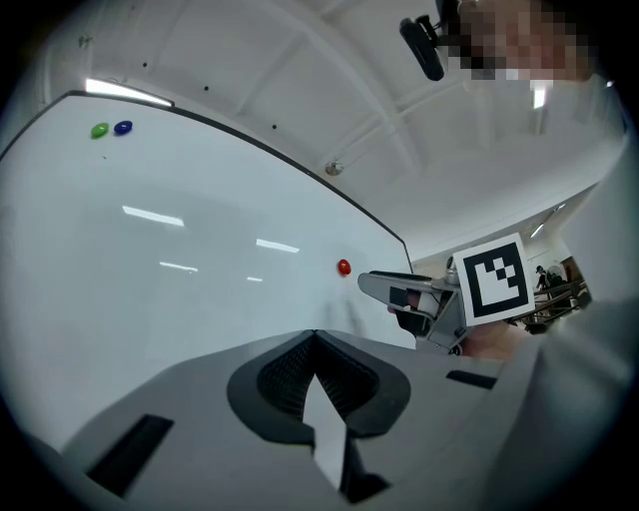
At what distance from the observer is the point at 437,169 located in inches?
84.64

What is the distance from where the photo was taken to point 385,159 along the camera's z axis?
7.213 feet

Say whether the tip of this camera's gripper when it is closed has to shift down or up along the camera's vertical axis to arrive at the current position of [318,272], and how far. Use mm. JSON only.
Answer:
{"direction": "up", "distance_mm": 26}

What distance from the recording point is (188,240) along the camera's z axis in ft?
0.415

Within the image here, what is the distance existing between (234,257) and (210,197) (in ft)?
0.275

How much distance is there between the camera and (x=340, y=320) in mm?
226

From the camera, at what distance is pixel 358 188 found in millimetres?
2731

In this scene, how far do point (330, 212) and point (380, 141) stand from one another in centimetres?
170.9

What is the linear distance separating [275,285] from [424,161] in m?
3.334

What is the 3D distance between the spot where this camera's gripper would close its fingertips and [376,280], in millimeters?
99

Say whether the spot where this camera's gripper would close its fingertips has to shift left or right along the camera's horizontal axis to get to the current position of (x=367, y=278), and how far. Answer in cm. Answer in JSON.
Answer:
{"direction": "right", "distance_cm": 5.8}

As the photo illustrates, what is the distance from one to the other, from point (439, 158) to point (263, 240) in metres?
3.485

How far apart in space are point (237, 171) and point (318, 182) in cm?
18.5

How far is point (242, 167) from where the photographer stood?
0.200 metres

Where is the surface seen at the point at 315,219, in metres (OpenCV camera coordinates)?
(-0.006, -0.066, 0.270)

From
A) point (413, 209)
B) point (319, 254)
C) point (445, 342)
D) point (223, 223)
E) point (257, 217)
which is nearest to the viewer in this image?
point (445, 342)

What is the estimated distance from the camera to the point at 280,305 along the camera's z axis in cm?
17.1

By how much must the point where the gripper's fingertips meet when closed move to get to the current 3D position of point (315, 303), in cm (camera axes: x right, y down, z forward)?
(-1.3, 1.5, 9.5)

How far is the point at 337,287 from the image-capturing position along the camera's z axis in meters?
0.247

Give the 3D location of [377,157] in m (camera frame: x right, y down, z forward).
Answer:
(0.994, -1.640, 2.166)

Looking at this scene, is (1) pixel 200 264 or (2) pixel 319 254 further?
(2) pixel 319 254

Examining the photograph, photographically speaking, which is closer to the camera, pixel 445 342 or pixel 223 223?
pixel 445 342

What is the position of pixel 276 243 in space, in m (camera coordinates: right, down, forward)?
(-0.057, -0.016, 0.198)

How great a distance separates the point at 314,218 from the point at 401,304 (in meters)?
0.198

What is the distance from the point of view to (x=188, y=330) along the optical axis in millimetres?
102

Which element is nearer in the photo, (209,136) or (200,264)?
(200,264)

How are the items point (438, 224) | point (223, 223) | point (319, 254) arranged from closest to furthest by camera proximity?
1. point (223, 223)
2. point (319, 254)
3. point (438, 224)
